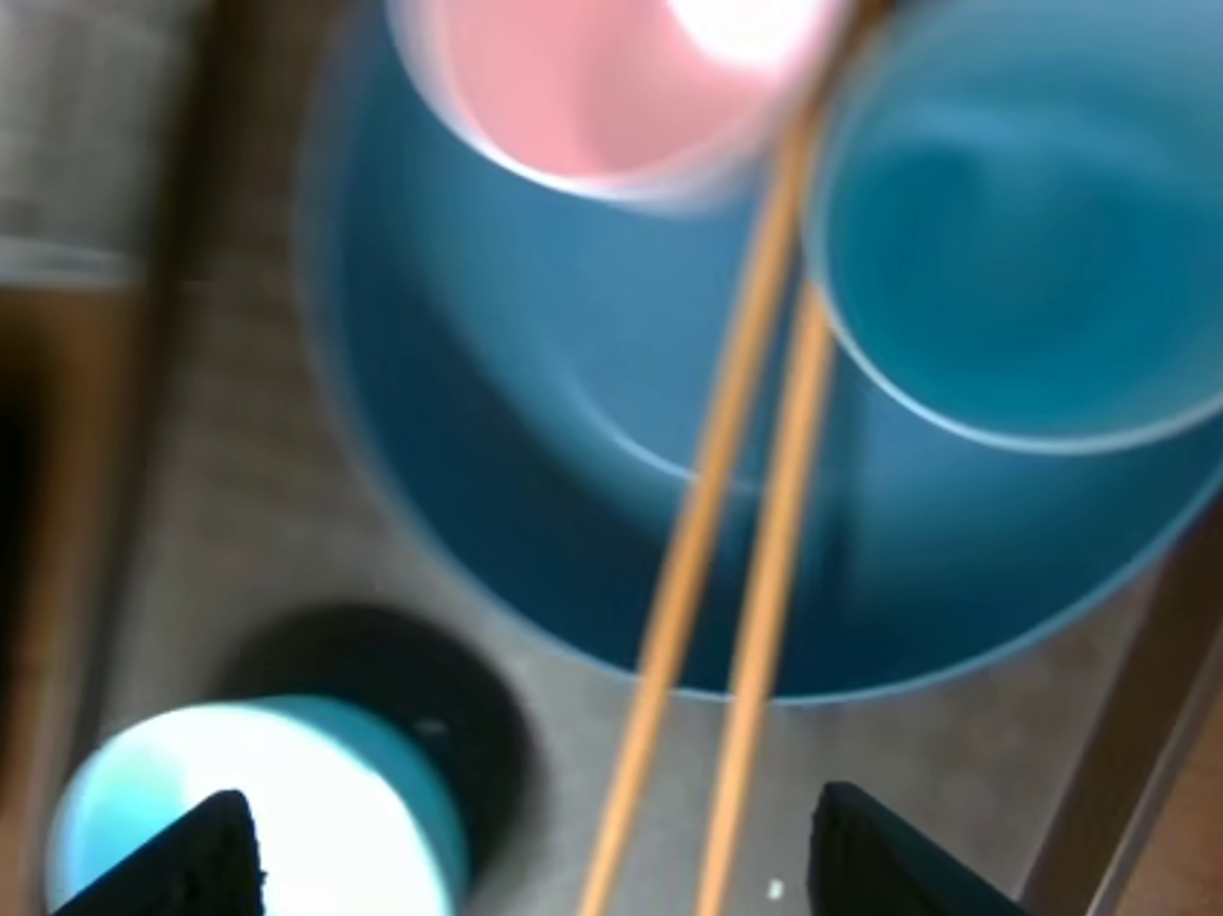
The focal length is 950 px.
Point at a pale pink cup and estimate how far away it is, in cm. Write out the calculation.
Pixel: (621, 98)
Edges: (431, 102), (794, 102)
Span in pixels = 794 - 431 = 363 px
Actual span ≈ 6.2 cm
Depth = focal length × actual span / span in pixels = 950 × 6.2 / 363 = 16.2 cm
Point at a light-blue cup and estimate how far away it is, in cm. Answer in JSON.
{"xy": [1089, 206], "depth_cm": 20.6}
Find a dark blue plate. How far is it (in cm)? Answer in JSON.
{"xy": [516, 305], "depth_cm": 24.8}
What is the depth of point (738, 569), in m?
0.240
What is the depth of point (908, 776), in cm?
24.6
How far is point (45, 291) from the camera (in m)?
0.298
